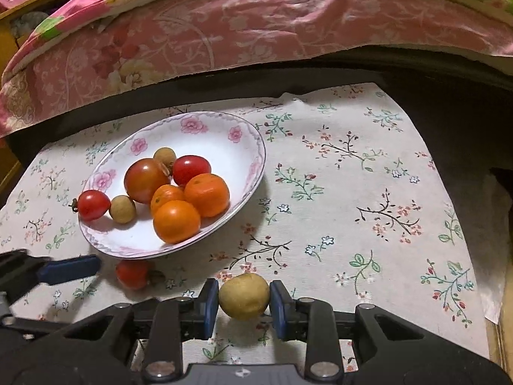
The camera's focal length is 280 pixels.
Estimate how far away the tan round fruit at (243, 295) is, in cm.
13.7
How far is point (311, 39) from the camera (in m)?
0.257
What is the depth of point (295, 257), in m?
0.196
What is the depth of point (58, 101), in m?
0.347
